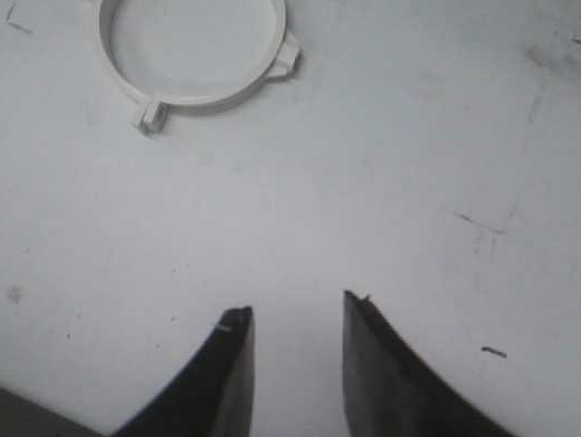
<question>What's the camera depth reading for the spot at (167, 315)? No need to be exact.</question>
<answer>33 centimetres</answer>
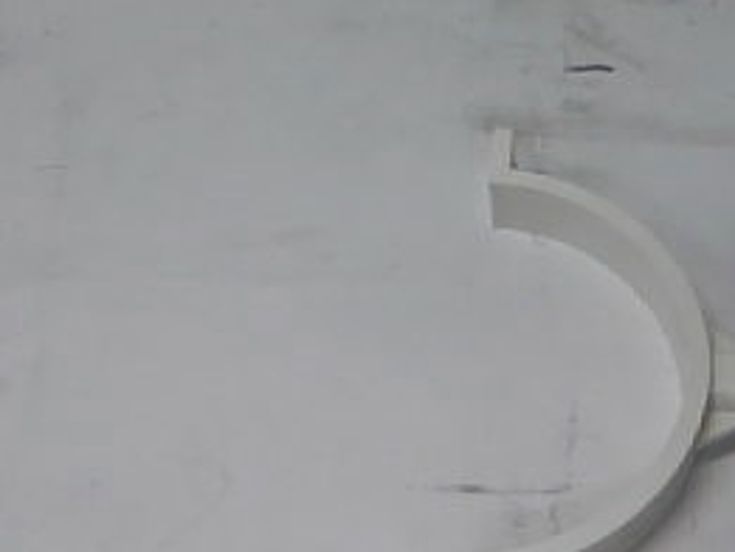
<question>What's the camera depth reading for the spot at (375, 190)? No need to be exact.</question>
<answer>41 centimetres</answer>
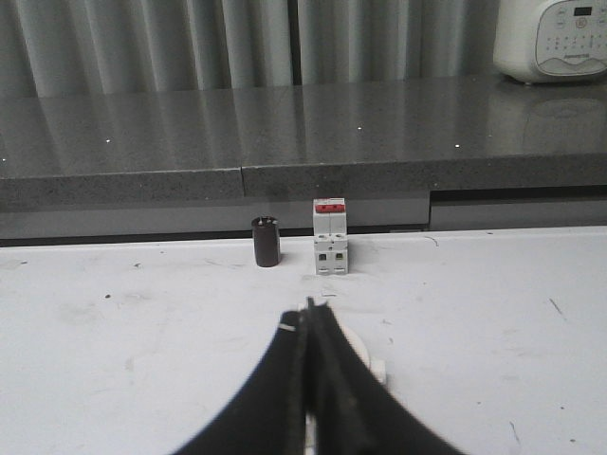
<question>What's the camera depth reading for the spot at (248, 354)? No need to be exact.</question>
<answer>40 centimetres</answer>
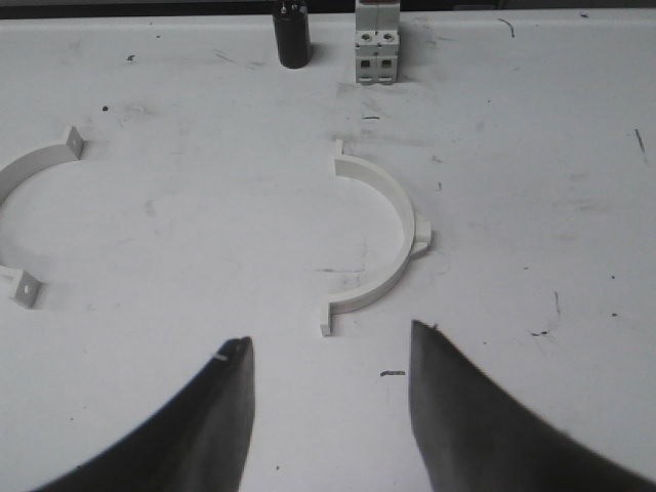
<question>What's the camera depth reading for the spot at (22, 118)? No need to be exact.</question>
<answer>45 centimetres</answer>
